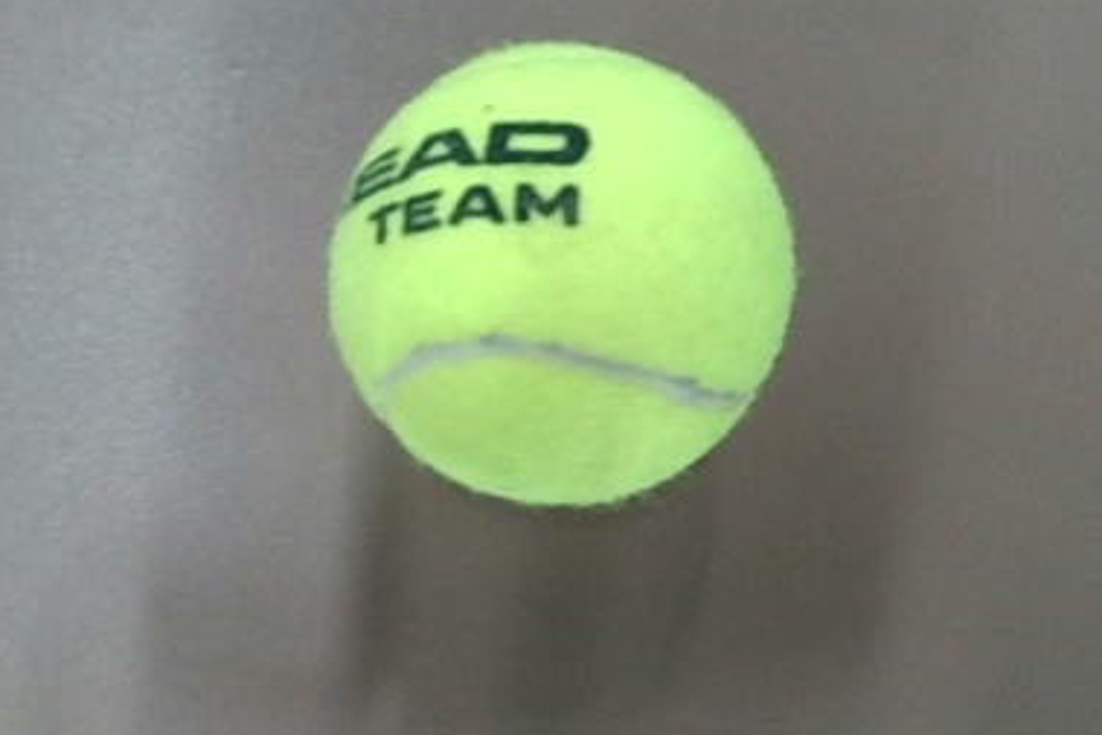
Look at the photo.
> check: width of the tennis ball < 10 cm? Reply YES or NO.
YES
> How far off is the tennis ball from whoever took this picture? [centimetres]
13.5 cm
